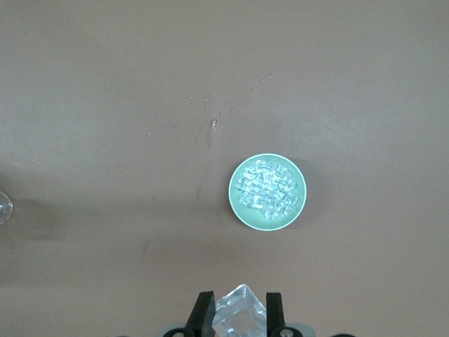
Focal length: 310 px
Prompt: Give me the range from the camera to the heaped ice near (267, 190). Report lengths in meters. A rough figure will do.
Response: 0.57 metres.

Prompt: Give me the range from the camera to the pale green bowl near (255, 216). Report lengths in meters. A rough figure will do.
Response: 0.58 metres.

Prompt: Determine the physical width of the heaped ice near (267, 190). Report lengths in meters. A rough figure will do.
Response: 0.11 metres.

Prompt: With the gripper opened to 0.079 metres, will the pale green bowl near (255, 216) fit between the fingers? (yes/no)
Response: No.

